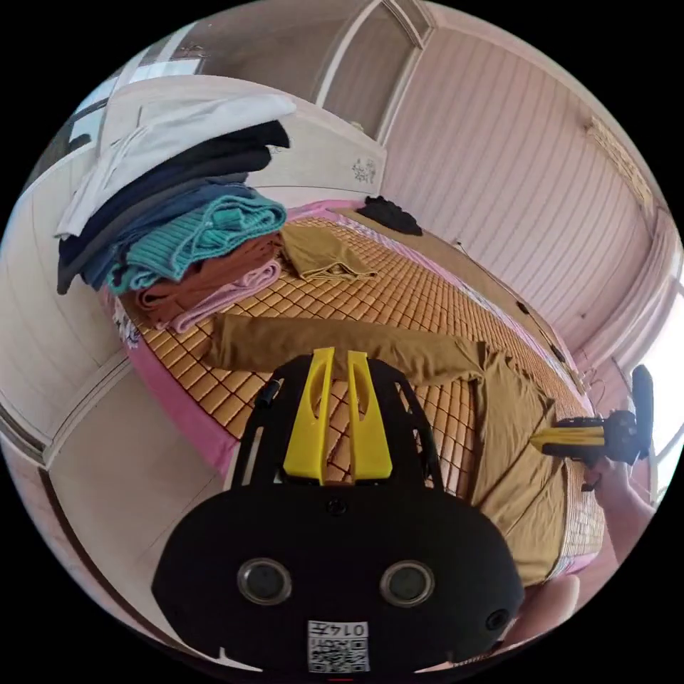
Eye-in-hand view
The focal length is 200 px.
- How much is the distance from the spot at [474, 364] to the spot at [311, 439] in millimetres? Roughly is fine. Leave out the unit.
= 570
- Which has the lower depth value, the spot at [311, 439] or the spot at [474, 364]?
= spot at [311, 439]
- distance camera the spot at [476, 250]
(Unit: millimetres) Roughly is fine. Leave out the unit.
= 1467
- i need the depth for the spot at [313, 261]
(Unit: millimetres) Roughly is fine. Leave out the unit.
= 538
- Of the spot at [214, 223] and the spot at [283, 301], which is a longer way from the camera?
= spot at [283, 301]
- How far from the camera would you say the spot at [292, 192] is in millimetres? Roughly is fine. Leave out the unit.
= 873
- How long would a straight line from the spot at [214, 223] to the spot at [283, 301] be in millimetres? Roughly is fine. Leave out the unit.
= 229
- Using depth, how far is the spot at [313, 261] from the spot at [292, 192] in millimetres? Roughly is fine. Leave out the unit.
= 706
